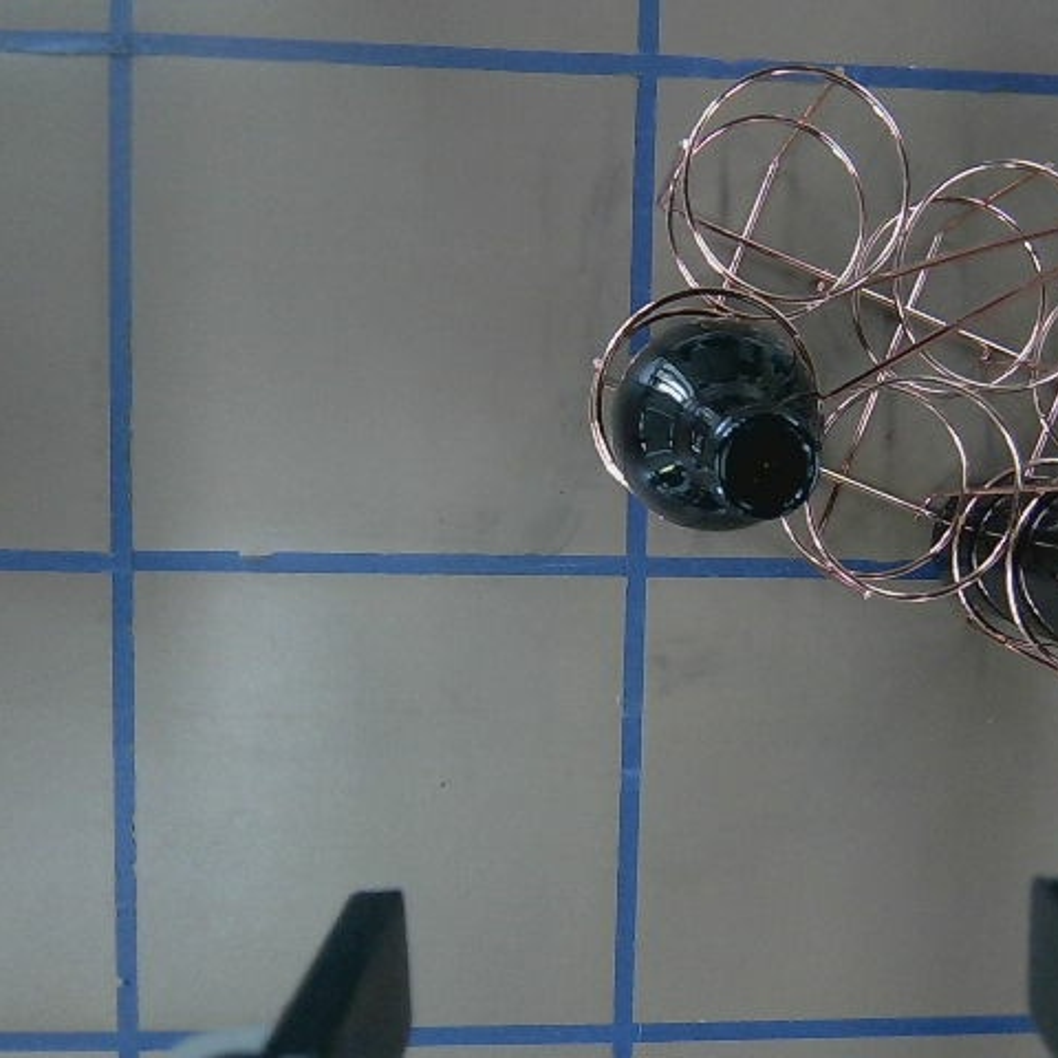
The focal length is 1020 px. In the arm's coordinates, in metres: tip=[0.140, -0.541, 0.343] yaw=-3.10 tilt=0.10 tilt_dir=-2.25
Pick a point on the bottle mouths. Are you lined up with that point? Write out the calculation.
Bottle mouths: at (728, 455)
Where the gripper would land: (618, 633)
Error right in the image ≈ 0.017 m
Error up in the image ≈ 0.074 m
Image right, in the arm's axes = (cos(yaw), sin(yaw)) = (cos(-3.10), sin(-3.10)) = (-0.999, -0.042)
Image up, in the arm's axes = (-sin(yaw), cos(yaw)) = (0.042, -0.999)
Move = error right · image right + error up · image up = 0.017 · (-0.999, -0.042) + 0.074 · (0.042, -0.999) = (-0.014, -0.075) m
New position = tip + move = (0.140, -0.541) + (-0.014, -0.075) = (0.126, -0.616) m
Length of the move = √((-0.014)² + (-0.075)²) = 0.076 m
Lined up (within 0.02 m)? 0.076 ≥ 0.02, so no
